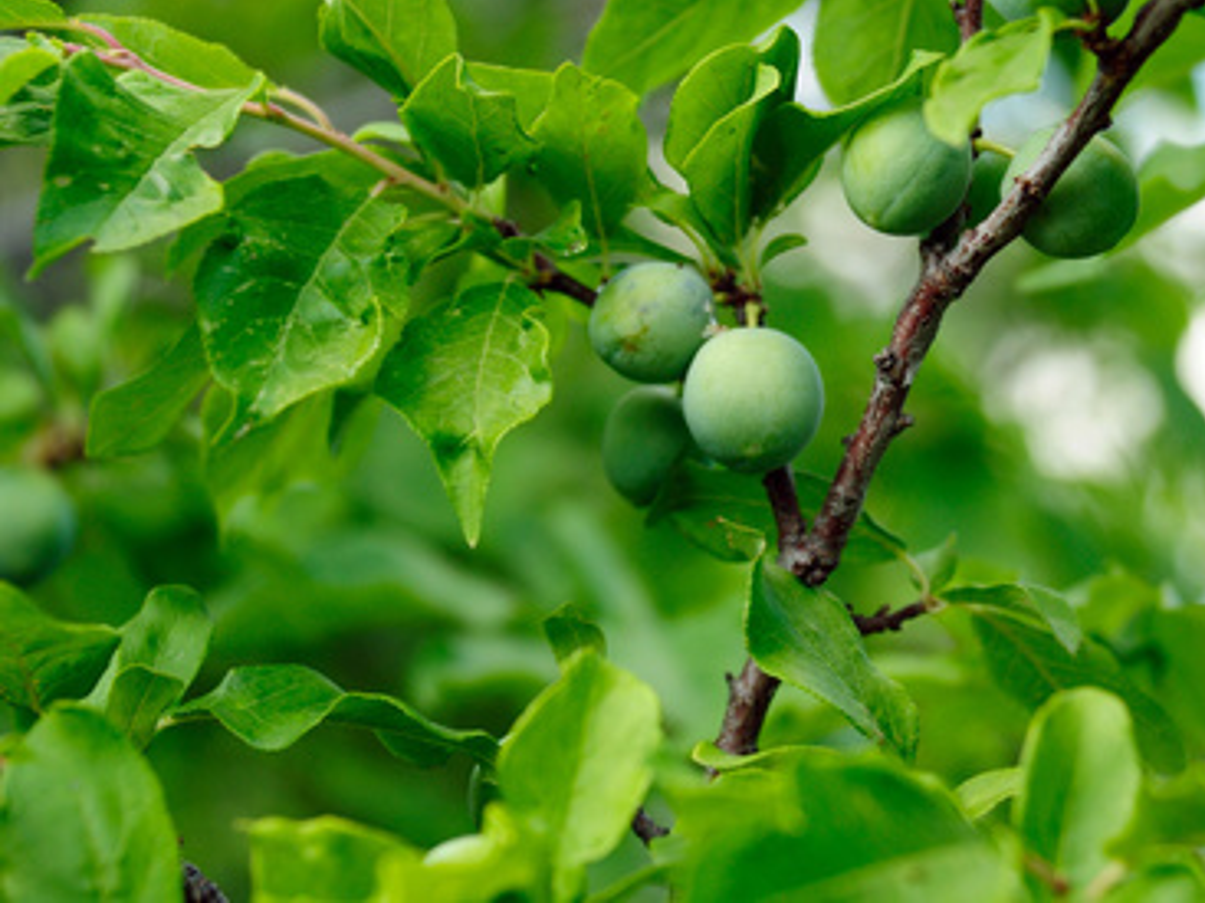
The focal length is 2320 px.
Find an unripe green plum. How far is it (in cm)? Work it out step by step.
Location: (753, 398)
Edges: (740, 471), (766, 330)
Apparent span = sqrt((766 - 740)^2 + (471 - 330)^2) = 143 px
Actual span: about 2.7 cm
Depth = focal length * actual span / apparent span = 2320 * 2.7 / 143 = 43.8 cm
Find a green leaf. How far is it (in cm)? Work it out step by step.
Location: (316, 704)
Edges: (178, 707), (494, 743)
Apparent span = sqrt((494 - 178)^2 + (743 - 707)^2) = 318 px
Actual span: about 5.9 cm
Depth = focal length * actual span / apparent span = 2320 * 5.9 / 318 = 43.0 cm
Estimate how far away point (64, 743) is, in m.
0.358
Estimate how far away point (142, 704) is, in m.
0.419
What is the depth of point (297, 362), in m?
0.419
